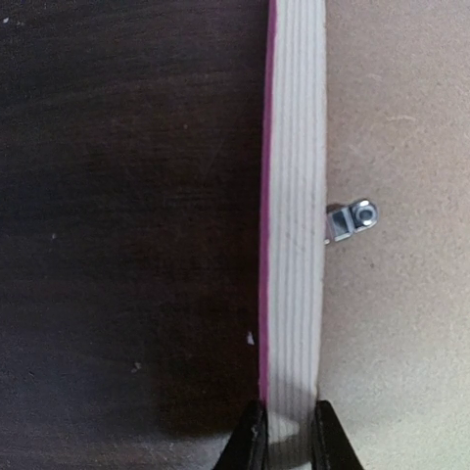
[request] Give the straight-line distance between the small metal clip at pixel [350, 219] and the tool tip. Measure in mm. Format: JSON
[reply] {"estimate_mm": 63}
